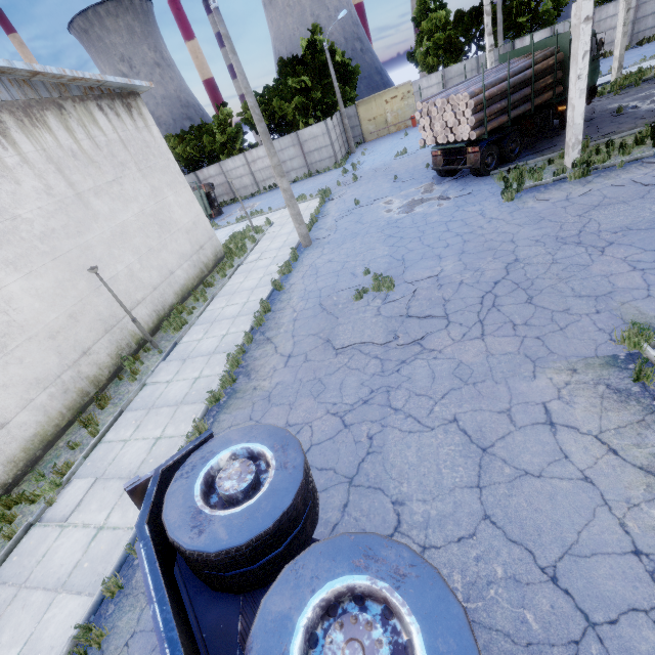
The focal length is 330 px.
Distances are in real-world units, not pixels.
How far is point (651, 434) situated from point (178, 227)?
55.2 feet

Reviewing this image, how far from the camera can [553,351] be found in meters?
6.12

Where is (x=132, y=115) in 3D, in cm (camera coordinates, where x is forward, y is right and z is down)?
(1380, -822, -895)

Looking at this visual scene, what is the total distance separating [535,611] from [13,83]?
1667 cm

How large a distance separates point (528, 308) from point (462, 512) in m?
4.78

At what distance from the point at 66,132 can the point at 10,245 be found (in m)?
4.72

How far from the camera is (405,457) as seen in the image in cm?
541

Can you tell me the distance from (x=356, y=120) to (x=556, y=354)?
121 ft

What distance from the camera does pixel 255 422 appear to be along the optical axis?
7.24 meters

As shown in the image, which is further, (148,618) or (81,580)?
(81,580)

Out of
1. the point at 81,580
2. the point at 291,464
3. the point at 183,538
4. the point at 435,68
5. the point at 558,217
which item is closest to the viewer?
the point at 183,538

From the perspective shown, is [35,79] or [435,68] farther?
[435,68]

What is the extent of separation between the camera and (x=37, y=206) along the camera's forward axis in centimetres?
976

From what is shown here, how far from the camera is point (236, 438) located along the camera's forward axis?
3.30m

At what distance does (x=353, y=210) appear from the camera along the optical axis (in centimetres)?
1747

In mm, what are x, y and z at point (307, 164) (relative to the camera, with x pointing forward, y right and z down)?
(30578, -1863, -15241)

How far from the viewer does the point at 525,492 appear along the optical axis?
14.6 feet

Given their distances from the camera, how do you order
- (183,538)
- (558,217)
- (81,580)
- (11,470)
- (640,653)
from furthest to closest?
(558,217), (11,470), (81,580), (640,653), (183,538)

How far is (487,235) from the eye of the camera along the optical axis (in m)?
10.4

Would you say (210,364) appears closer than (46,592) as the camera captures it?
No

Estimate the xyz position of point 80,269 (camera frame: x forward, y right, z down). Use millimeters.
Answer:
(10641, -8030, -1879)

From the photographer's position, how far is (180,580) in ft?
9.32

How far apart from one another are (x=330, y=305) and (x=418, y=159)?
16.9 metres
